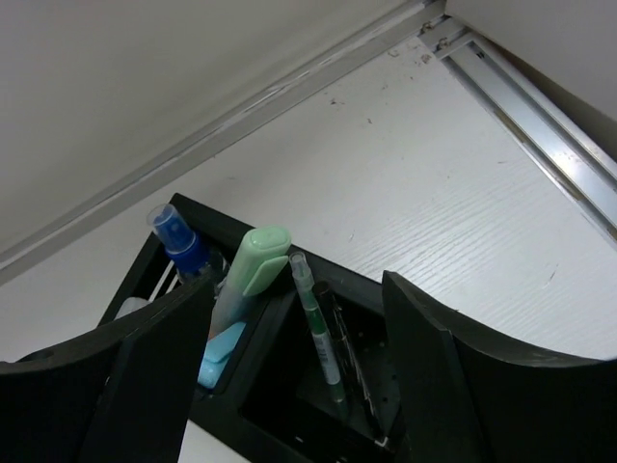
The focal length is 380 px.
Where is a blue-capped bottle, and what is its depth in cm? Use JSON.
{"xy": [196, 259], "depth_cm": 22.7}
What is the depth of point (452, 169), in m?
0.342
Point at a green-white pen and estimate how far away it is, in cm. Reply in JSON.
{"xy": [301, 270], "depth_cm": 18.7}
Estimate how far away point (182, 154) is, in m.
0.422
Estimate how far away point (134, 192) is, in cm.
41.8
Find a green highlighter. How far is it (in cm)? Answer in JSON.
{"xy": [260, 260], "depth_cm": 16.9}
